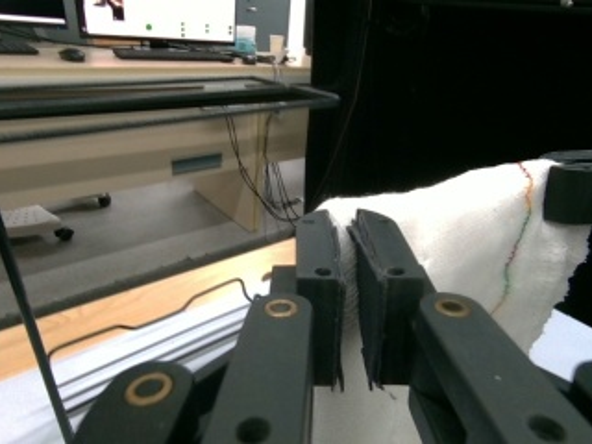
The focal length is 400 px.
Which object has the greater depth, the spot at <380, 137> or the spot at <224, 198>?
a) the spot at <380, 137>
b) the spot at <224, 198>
b) the spot at <224, 198>
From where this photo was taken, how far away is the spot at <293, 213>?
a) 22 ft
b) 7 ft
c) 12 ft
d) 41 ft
b) 7 ft
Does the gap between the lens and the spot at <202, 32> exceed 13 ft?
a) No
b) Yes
a) No
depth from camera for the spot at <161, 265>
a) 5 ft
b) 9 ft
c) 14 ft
a) 5 ft
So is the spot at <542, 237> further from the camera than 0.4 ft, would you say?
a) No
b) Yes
b) Yes
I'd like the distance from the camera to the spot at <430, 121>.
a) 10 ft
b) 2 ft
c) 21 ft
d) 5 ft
d) 5 ft
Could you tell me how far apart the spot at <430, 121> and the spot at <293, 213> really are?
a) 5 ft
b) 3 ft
b) 3 ft
